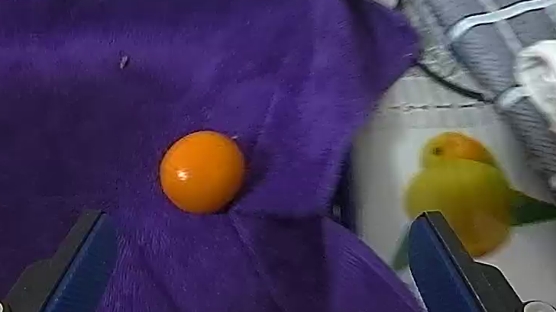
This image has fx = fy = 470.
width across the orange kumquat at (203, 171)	3.2cm
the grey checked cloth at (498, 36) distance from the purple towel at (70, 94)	21.6cm
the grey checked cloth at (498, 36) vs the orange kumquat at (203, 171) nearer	The orange kumquat
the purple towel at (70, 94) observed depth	23.1cm
